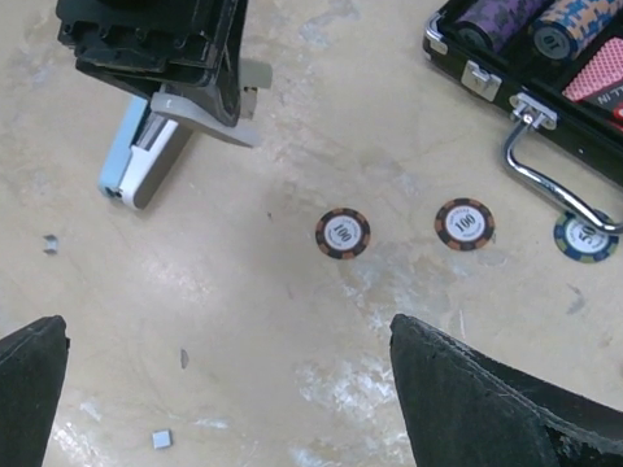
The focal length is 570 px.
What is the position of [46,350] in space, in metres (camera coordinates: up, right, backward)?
(-0.027, -0.062, -0.123)

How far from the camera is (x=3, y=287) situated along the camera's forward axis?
0.428 meters

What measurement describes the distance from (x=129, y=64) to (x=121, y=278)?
22.1 cm

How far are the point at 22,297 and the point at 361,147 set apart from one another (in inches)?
11.61

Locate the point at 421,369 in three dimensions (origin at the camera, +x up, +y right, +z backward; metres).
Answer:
(-0.030, 0.024, -0.129)

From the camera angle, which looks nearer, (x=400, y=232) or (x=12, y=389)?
(x=12, y=389)

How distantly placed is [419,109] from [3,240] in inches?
14.01

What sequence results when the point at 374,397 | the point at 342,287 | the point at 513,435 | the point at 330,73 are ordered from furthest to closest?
1. the point at 330,73
2. the point at 342,287
3. the point at 374,397
4. the point at 513,435

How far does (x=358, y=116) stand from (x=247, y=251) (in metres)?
0.140

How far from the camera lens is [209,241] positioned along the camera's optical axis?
0.431 metres

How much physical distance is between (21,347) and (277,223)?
32.7 centimetres

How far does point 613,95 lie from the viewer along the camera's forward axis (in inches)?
16.91

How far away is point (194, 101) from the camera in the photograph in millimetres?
283

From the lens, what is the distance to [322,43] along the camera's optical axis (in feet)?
1.598

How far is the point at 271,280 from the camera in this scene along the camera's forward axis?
0.418 m

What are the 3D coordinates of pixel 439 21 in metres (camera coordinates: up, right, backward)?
(0.158, 0.093, -0.445)

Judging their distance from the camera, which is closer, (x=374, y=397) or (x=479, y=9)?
(x=374, y=397)

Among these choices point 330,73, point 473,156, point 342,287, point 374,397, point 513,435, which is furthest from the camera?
point 330,73

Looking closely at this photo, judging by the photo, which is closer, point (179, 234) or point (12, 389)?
point (12, 389)

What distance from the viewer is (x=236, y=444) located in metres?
0.379

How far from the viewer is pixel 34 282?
1.404 feet

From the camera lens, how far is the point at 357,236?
1.389 feet

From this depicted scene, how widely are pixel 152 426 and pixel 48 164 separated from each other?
243 millimetres
